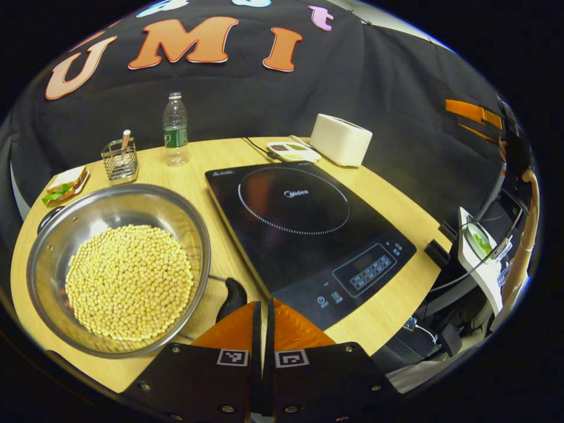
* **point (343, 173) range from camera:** 55.8cm
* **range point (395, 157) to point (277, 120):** 63.3cm
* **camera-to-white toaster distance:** 53.9cm
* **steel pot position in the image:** (118, 205)
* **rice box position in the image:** rice box not found
